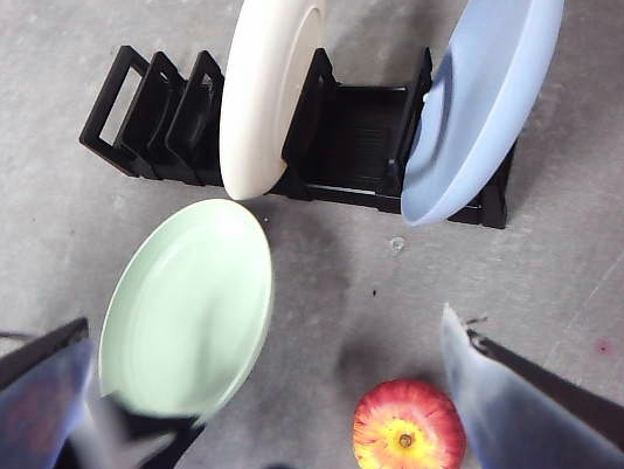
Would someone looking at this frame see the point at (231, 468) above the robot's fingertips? no
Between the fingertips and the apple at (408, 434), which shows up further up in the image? the fingertips
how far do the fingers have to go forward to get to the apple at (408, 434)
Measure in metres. 0.142 m
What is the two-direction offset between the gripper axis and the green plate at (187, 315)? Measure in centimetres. left 7.1 cm, down 15.8 cm
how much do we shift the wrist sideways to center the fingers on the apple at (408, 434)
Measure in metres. right 0.085 m
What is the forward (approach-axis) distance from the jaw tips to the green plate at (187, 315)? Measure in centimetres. 27.8 cm
